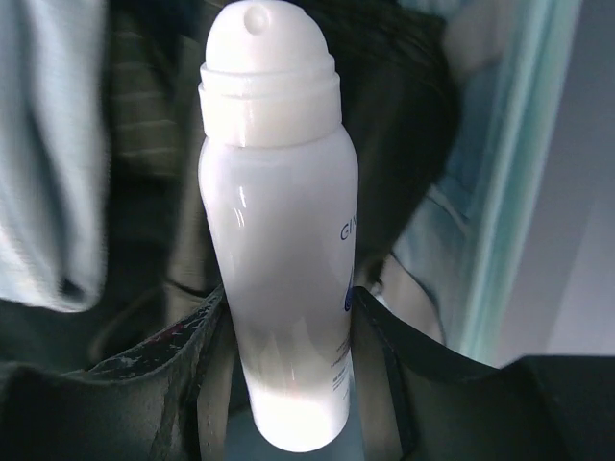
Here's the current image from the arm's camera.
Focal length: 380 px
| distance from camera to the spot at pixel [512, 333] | 225 millimeters |
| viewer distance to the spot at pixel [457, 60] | 154 millimeters |
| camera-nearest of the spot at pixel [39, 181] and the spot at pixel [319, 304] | the spot at pixel [319, 304] |
